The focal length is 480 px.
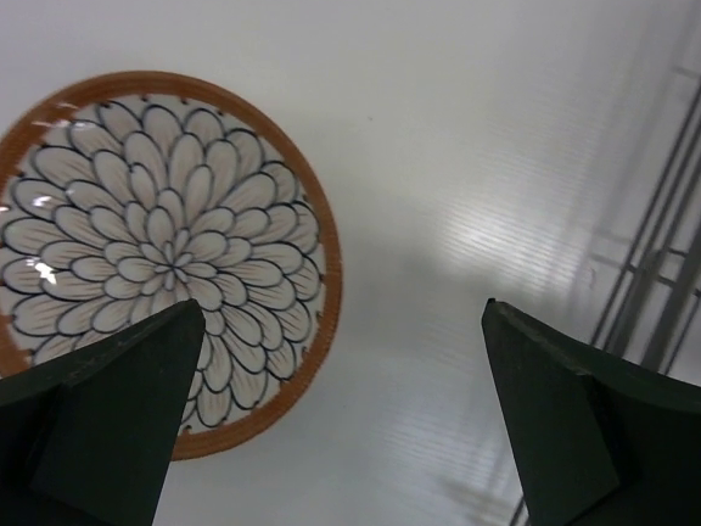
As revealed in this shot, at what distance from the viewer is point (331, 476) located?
28.6cm

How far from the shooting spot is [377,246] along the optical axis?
271 mm

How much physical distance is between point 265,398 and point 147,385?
155 millimetres

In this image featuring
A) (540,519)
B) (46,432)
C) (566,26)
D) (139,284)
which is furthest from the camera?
(139,284)

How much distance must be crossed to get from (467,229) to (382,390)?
10.5 cm

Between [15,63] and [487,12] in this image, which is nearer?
[487,12]

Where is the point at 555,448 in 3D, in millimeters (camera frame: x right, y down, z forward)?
(41, 38, 95)

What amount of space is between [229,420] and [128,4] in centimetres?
24.2

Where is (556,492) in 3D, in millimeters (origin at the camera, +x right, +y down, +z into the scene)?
(41, 46, 95)

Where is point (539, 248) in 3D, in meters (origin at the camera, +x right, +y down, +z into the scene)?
(0.106, -0.008, 0.263)

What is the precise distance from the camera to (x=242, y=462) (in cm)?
29.0

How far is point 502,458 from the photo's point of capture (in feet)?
0.907

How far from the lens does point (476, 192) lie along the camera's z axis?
263mm

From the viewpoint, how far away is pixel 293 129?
269mm

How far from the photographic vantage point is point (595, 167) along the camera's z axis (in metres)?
0.256

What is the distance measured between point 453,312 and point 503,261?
40 millimetres

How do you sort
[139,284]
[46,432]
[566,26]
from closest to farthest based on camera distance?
1. [46,432]
2. [566,26]
3. [139,284]

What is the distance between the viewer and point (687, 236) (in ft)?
0.835

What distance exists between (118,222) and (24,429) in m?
0.225

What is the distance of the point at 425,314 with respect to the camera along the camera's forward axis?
0.272 meters

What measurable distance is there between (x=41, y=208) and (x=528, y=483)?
0.279 m

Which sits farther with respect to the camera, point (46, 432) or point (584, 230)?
point (584, 230)

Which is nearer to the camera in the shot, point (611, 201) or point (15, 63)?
point (611, 201)
